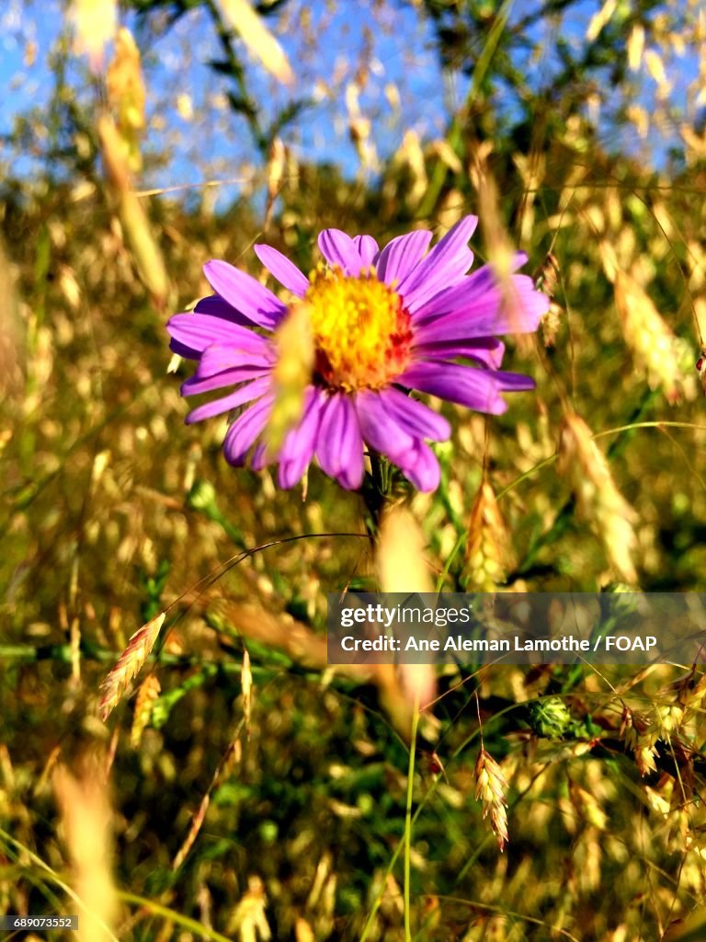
Quick one: depth of the purple flower at (359,349)?
Approximately 13.1cm.
Work out how far point (403,350) is from the camera's viewpoint.
Approximately 13.5cm.
Give me the depth of the yellow flower center.
Approximately 13.2cm.
Work out how far the flower petal at (487,315) is from the camera's viewpoint.
Approximately 12.8cm.
Say the depth of point (415,628).
Approximately 14.5cm.
i need the depth for point (363,322)
Approximately 13.2cm.
